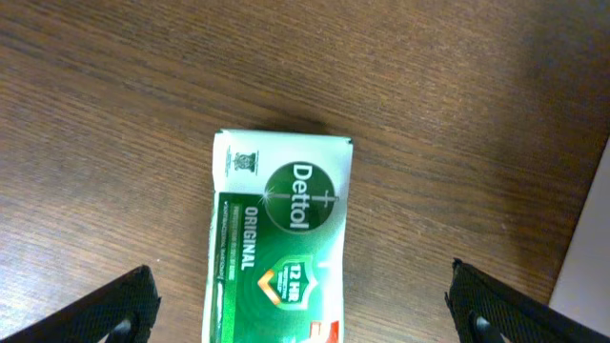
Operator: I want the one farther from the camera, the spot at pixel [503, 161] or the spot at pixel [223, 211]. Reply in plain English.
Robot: The spot at pixel [503, 161] is further away.
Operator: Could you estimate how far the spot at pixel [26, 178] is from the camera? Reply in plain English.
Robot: Around 13.8 cm.
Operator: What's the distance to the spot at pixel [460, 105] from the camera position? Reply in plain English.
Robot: The depth is 15.9 cm.
